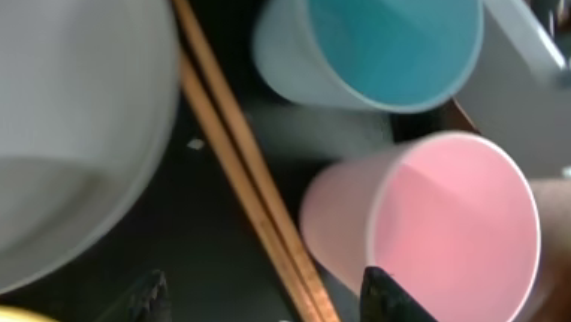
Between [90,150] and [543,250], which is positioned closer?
[90,150]

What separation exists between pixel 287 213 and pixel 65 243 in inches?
4.09

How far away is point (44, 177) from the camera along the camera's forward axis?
20.5 centimetres

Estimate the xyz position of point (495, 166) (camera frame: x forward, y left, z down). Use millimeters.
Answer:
(195, -83, 2)

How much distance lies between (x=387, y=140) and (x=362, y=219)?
0.107m

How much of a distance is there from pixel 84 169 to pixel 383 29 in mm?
150

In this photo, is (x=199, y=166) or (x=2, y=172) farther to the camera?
(x=199, y=166)

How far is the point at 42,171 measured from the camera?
0.205m

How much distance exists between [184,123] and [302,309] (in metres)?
0.108

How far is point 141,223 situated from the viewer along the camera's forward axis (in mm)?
221

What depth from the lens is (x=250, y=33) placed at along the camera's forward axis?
24.0 centimetres

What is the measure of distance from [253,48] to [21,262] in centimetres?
14.0

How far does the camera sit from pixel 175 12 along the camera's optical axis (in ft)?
0.737

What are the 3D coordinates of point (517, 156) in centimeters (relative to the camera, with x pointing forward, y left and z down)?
(28.8, -13.6, -0.3)

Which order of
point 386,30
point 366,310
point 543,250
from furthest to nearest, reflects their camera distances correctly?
point 543,250 → point 386,30 → point 366,310

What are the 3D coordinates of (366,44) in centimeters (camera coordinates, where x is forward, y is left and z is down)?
(23.8, -4.0, -5.8)

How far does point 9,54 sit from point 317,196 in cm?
14.9

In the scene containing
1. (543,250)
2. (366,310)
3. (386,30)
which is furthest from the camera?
(543,250)

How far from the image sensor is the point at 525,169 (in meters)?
0.293

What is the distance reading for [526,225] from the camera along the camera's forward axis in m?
0.196

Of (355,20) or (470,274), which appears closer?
(470,274)

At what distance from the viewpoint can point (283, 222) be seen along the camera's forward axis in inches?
9.49

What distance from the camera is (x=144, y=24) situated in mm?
210
